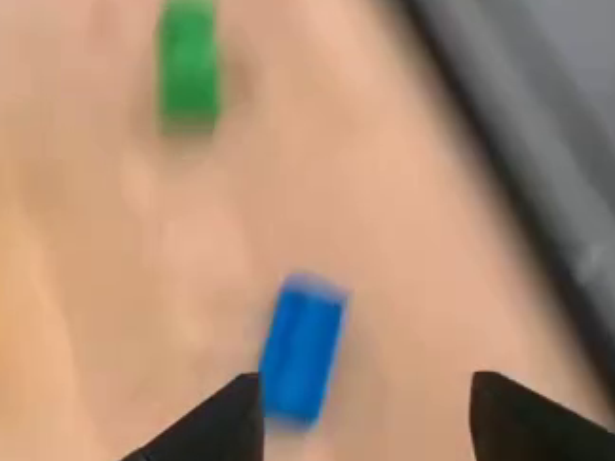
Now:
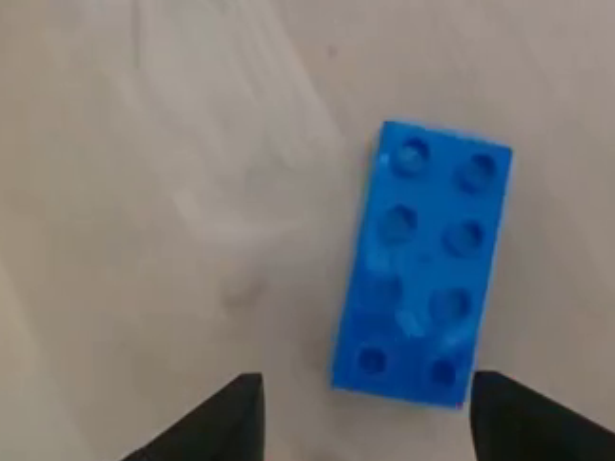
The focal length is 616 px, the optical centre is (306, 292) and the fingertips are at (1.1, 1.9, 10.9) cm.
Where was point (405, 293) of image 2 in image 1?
[291, 366]
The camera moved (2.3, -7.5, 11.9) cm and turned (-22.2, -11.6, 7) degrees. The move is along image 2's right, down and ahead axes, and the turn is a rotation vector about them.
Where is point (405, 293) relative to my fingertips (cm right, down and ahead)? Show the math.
Match in image 1: (291, 366)
Lens distortion: small
Without the rotation = (291, 366) rotated by (22.2, 11.6, -7) degrees = (414, 115)
Shift in y = 115 - 293 = -178 px
Pixels from centre = 115 - 292 = -177 px
Depth = (focal length · move down - pixels from centre · move ahead) / shift = (616 · (-7.5) - (-177) · 11.9) / (-178) = (-4620 - (-2106.3)) / (-178) = -2513.7 / (-178) = 14.1 cm
Right of the camera = (x - centre x) · depth / focal length = (405 - 306) · 14.1 / 616 = 2.3 cm
Down from the camera = (y - centre y) · depth / focal length = (293 - 292) · 14.1 / 616 = 0.0 cm
From the fingertips = (right, down, depth) - fingertips = (2.3, 0.0, 14.1) - (1.1, 1.9, 10.9) = (1.2, -1.9, 3.2) cm
Between the fingers? no
